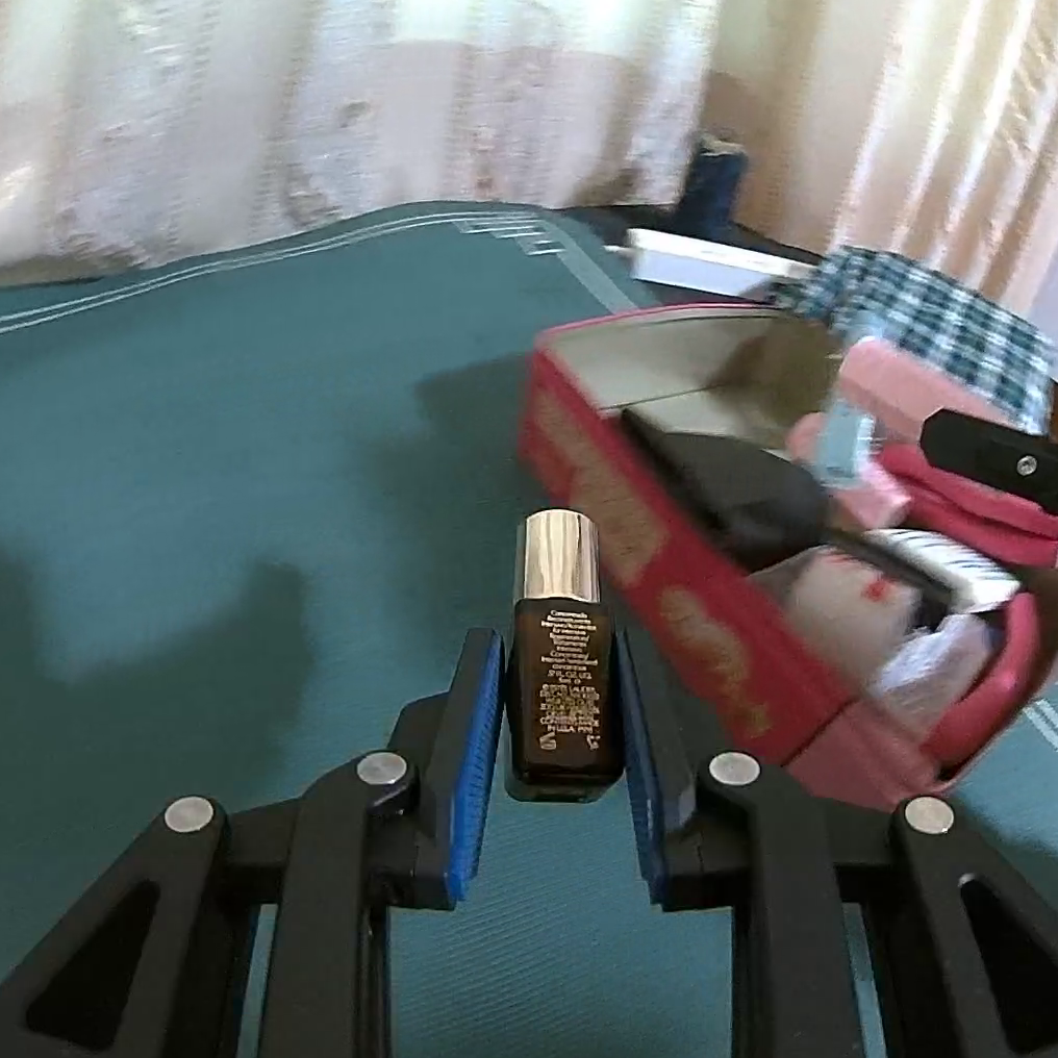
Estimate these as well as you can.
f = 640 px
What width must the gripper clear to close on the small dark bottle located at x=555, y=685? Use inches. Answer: around 0.7 in
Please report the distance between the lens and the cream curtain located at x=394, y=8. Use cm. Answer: around 35.2 cm
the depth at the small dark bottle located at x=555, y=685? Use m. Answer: around 0.106 m
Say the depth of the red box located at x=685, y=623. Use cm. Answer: around 22.3 cm
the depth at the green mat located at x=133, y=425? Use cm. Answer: around 27.7 cm
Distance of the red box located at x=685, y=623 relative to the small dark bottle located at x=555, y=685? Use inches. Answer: around 5.0 in
